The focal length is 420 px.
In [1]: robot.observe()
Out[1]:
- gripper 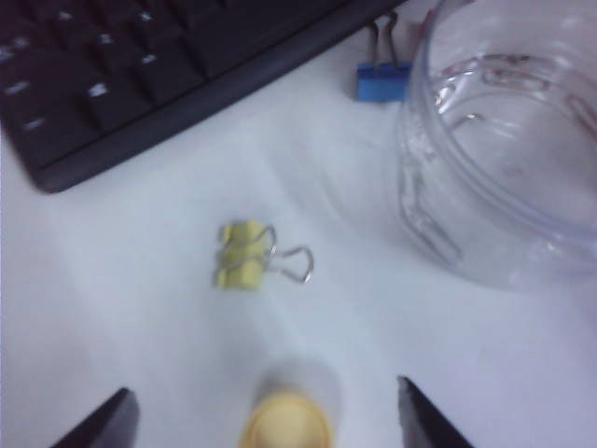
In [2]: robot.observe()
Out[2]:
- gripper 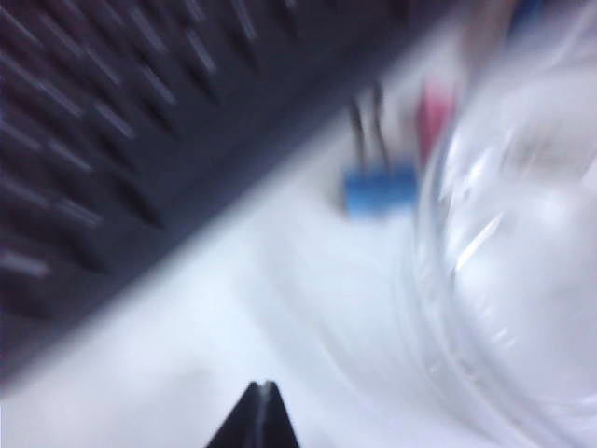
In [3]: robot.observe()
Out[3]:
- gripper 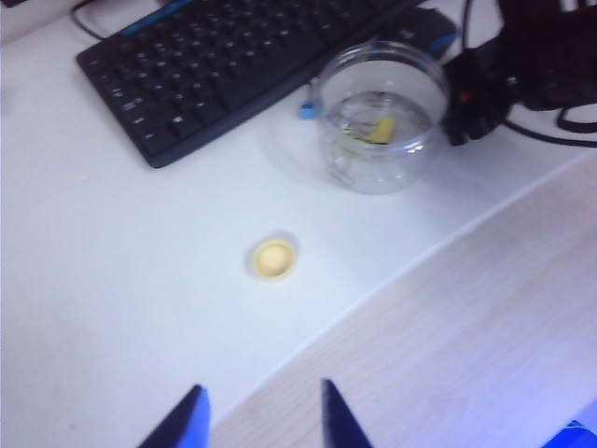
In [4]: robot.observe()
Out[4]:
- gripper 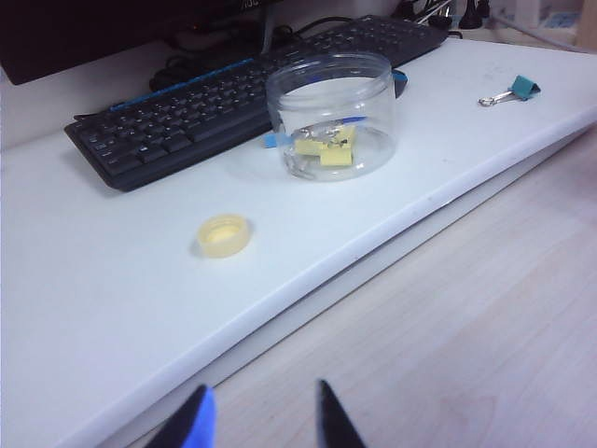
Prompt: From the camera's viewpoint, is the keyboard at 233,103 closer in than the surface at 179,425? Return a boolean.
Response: false

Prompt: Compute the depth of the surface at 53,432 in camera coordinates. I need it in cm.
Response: 19.3 cm

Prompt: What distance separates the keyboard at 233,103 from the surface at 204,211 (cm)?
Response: 15.7 cm

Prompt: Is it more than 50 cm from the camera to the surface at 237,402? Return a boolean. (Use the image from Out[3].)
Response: false

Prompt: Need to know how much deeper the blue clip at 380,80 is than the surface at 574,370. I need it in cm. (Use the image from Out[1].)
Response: 3.1 cm

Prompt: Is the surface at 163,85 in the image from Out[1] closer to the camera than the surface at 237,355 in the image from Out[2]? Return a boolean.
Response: false

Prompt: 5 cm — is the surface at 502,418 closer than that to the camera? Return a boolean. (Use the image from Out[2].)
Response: false

